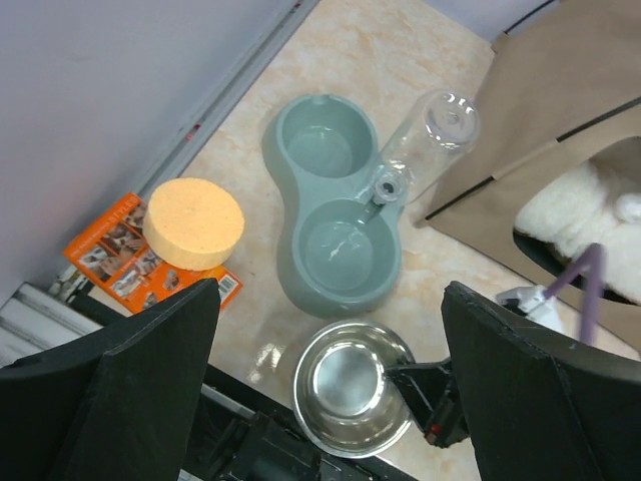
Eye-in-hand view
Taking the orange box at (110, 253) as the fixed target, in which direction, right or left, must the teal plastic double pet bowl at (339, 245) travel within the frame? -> left
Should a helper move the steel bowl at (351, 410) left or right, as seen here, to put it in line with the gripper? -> left
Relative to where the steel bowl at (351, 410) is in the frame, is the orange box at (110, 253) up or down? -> up
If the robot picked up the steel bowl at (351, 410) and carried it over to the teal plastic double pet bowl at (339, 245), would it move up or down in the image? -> up
